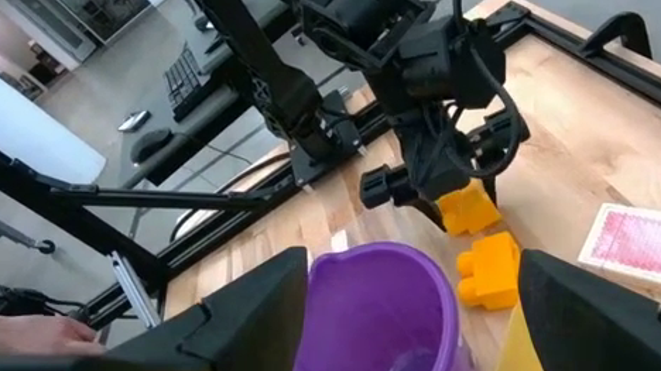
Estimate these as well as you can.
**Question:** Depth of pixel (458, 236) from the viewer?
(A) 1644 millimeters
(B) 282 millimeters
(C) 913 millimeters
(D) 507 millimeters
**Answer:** D

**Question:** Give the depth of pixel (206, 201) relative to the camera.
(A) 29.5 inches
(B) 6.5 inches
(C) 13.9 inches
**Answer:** A

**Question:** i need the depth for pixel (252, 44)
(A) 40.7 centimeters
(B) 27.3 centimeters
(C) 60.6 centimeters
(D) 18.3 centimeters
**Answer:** C

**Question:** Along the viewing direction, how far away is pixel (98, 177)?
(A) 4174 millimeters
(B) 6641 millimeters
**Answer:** A

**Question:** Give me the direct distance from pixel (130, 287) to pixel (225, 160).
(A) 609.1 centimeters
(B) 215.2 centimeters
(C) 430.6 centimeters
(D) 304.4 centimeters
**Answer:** B

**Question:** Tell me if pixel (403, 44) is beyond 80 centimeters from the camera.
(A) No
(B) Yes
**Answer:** A

